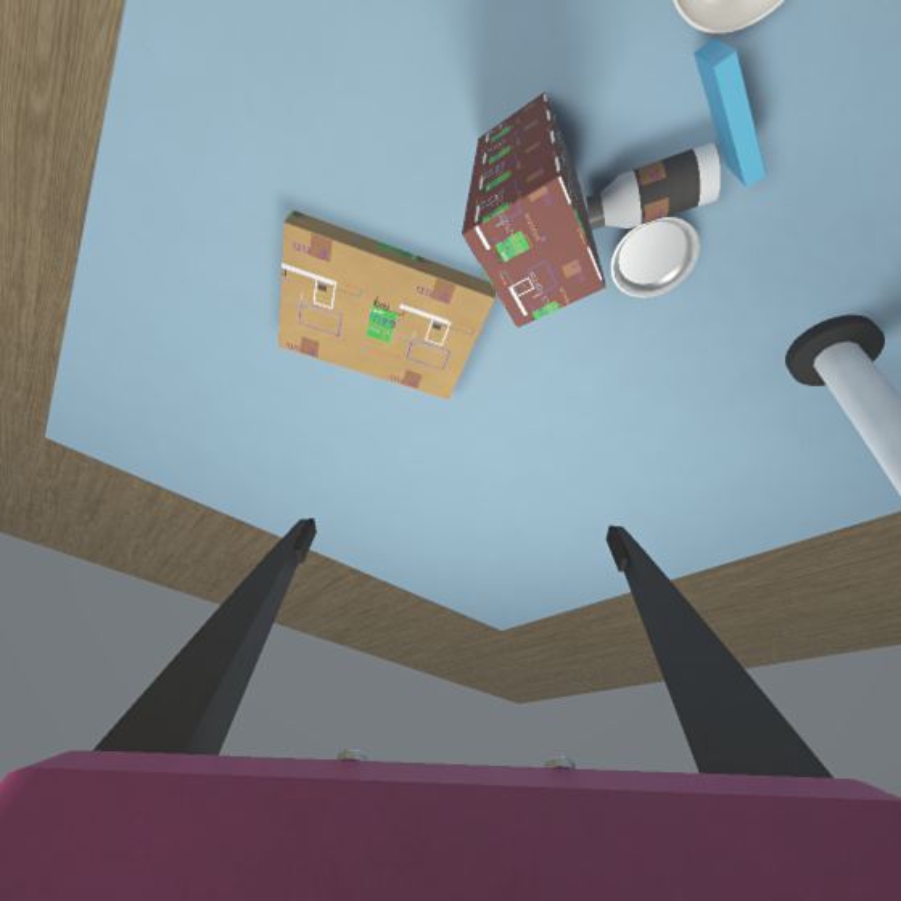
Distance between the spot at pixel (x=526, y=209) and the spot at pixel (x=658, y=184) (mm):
202
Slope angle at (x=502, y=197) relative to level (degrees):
90
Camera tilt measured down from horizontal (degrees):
41
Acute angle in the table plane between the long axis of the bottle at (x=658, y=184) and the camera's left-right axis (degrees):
21
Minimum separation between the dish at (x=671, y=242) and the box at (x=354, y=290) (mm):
123
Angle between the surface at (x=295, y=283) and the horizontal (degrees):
0
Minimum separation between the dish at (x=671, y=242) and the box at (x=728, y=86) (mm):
49
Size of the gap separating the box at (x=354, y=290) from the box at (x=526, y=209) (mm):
76
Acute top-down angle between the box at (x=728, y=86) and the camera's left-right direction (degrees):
52
